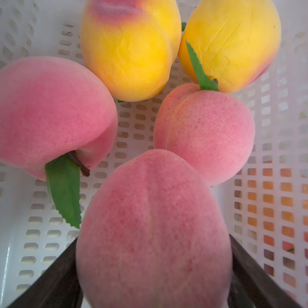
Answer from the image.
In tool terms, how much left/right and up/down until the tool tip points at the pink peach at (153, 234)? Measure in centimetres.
0.0 right, then 3.3 up

